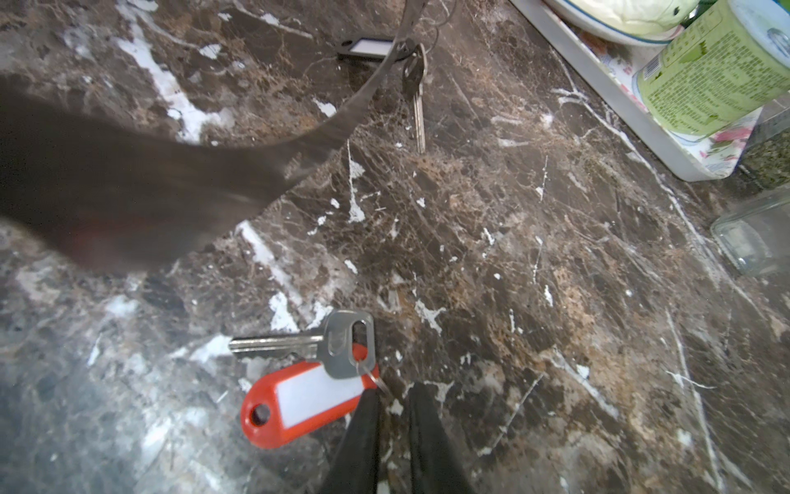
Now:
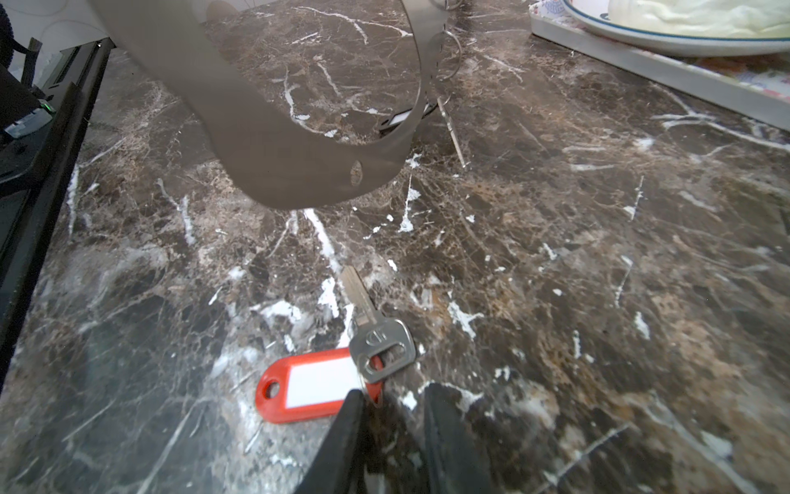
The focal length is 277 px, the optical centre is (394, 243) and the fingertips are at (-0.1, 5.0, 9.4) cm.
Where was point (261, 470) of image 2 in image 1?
out of view
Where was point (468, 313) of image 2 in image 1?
[432, 310]
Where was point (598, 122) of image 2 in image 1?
[516, 89]
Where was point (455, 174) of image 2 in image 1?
[398, 143]
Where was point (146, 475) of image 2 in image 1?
out of view
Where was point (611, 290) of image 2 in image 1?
[530, 269]
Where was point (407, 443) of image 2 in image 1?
[401, 446]
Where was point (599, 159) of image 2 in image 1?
[518, 135]
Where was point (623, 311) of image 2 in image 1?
[538, 286]
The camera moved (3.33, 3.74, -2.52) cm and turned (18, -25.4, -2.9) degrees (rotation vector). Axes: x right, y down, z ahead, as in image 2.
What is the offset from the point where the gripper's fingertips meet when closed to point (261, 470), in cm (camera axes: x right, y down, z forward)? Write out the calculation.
Same point in image 1: out of view, so can't triangulate
Estimated depth ~ 9.3 cm
Right of the camera ~ -4.5 cm
Down from the camera ~ 7.2 cm
Offset = (right, down, depth) - fingertips = (-4.5, 7.2, 9.3) - (-0.1, 5.0, 9.4) = (-4.4, 2.2, -0.1) cm
Is that point where the fingertips would close? no
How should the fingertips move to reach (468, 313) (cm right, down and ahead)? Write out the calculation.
Same point in image 1: (432, 310)
Lens distortion: small
Without the rotation = (432, 310) rotated by (-18, 25.4, 2.9) degrees = (588, 447)
Shift in y = 447 - 313 = 134 px
Pixels from centre = 447 - 243 = 204 px
Depth = (focal length * move down - pixels from centre * move ahead) / shift = (277 * 3.74 - 204 * (-2.52)) / 134 = (1035.98 - (-514.08)) / 134 = 1550.06 / 134 = 11.6 cm
Right of the camera ~ 3.1 cm
Down from the camera ~ 2.7 cm
Offset = (right, down, depth) - fingertips = (3.1, 2.7, 11.6) - (-0.1, 5.0, 9.4) = (3.2, -2.3, 2.2) cm
Is that point where the fingertips would close? no
